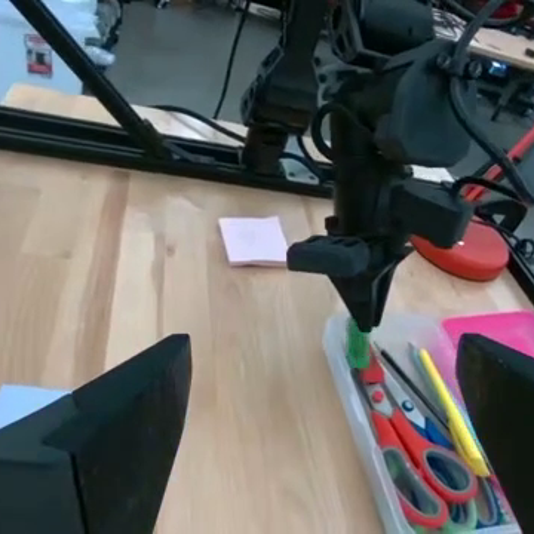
In the gripper's forward direction, the gap from the tips to the green eraser located at <359, 352> measures 29 centimetres.
Aiming the tool tip at the green eraser located at <359, 352> without moving forward requires 7 centimetres to the right and 17 centimetres down.
